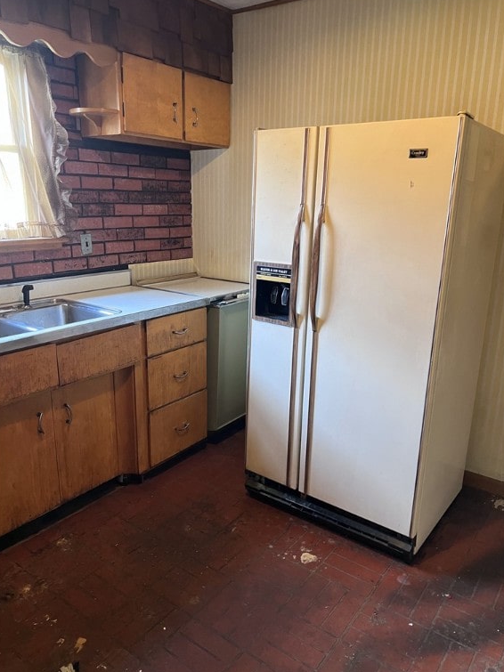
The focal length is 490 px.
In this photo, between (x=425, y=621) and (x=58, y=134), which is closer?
(x=425, y=621)

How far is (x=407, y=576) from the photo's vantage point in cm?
199

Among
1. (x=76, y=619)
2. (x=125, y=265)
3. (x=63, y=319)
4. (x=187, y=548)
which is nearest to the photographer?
(x=76, y=619)

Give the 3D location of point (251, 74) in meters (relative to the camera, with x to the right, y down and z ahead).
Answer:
(0.00, -1.59, 2.96)

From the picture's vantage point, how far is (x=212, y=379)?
114 inches

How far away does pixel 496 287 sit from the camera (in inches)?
92.9

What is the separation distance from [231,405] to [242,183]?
4.63ft

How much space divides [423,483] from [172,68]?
7.97 ft

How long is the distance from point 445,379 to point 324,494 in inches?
29.8

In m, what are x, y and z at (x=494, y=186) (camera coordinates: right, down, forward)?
(1.00, -0.62, 2.02)

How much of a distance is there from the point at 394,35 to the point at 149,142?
1414 mm

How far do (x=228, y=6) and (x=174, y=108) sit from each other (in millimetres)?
738

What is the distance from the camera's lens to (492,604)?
6.07 ft

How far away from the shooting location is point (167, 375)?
101 inches

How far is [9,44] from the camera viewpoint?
222 centimetres

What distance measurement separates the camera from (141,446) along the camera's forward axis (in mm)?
2508

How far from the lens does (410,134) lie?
1.74 m

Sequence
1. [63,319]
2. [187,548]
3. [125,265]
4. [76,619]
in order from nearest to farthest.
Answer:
[76,619], [187,548], [63,319], [125,265]

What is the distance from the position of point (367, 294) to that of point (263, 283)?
20.1 inches

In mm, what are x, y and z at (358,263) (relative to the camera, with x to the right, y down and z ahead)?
(421, -289, 1935)

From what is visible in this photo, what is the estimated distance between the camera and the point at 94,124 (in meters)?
2.54

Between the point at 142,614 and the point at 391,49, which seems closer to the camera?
the point at 142,614

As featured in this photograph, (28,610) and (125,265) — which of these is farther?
(125,265)
